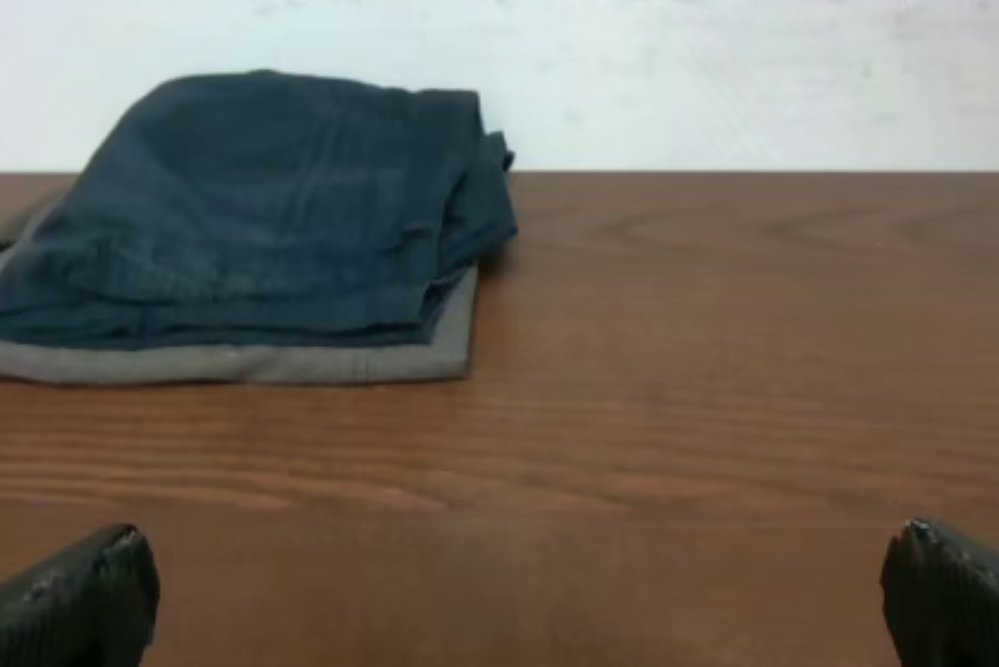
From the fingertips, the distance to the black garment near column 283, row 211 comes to 38.9 centimeters.
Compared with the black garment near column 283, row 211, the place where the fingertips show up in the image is lower.
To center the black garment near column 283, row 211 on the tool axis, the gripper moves 14.0 centimeters to the left and 8.6 centimeters down.
